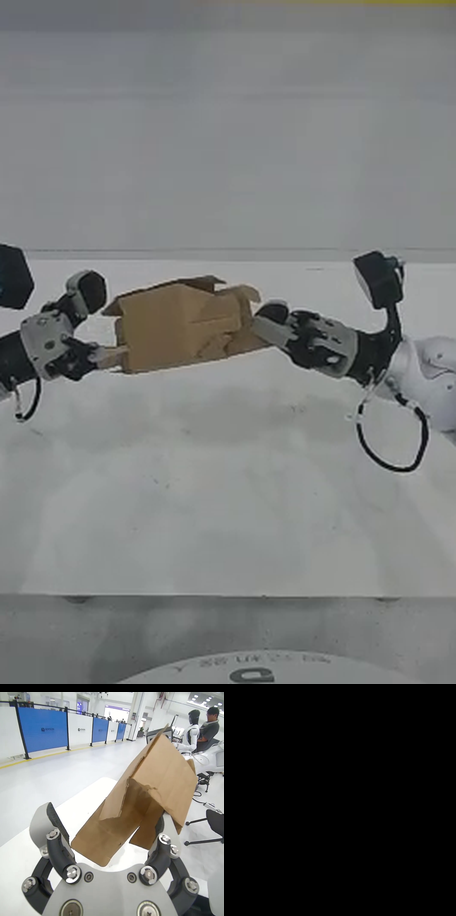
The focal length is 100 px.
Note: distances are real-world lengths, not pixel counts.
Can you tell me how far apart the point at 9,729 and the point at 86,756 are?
1922 mm

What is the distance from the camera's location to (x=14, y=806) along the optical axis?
1269mm

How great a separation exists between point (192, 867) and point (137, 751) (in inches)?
201.83

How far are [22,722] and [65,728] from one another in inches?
48.84

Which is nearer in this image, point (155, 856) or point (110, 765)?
point (155, 856)

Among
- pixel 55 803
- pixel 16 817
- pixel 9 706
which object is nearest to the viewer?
pixel 16 817

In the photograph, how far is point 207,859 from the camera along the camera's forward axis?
120.3 cm

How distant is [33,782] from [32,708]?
178.4cm

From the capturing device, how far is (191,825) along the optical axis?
164.9cm

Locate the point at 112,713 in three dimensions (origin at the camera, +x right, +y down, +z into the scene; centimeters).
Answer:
(3.1, -504.9, 552.5)

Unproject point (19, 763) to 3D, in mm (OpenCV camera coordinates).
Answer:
(-2061, -904, 2120)

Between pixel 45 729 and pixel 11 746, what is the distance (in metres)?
0.96

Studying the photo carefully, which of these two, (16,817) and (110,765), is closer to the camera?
(16,817)

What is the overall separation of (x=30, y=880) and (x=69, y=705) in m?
6.07

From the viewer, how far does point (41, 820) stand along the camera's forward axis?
82 millimetres

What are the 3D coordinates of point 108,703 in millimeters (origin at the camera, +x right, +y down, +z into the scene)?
(-198, -5421, 5310)

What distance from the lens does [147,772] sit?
0.10 meters

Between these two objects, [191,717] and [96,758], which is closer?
[191,717]

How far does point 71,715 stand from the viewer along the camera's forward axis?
2.97 m

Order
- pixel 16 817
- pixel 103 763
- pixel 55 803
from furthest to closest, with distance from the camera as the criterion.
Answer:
1. pixel 103 763
2. pixel 55 803
3. pixel 16 817

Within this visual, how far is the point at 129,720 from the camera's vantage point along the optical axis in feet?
18.02

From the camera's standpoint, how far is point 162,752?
117 millimetres

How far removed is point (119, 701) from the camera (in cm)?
517.3
